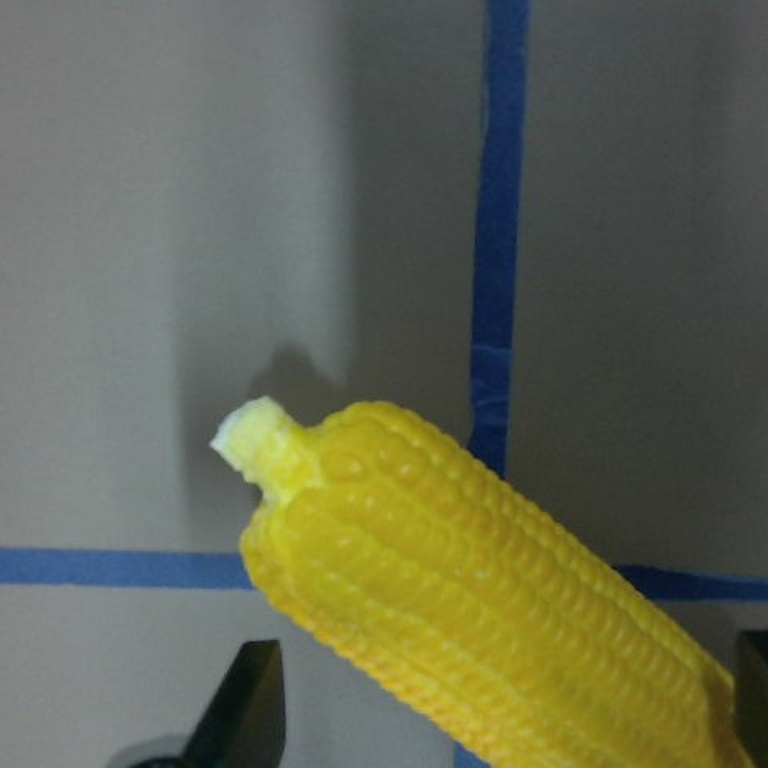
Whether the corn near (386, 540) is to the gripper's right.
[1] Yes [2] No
[2] No
